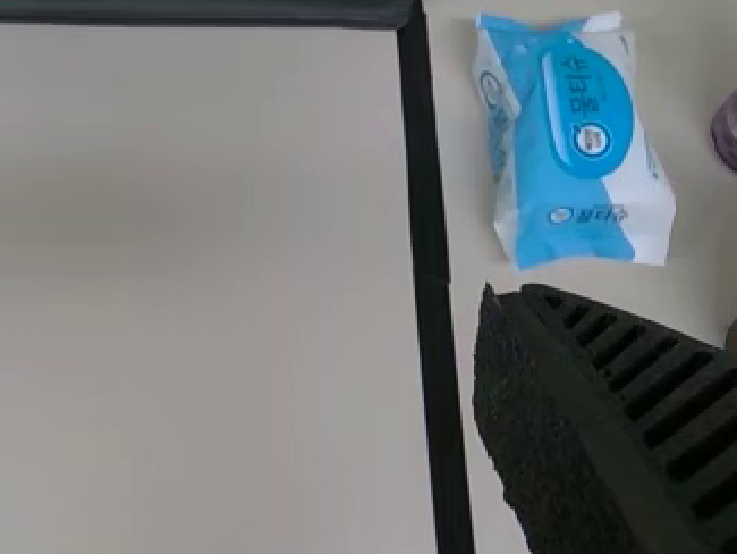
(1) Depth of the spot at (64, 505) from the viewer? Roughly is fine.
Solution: 408 millimetres
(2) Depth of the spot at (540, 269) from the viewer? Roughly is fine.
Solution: 494 millimetres
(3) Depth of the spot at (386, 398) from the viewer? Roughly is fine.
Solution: 454 millimetres
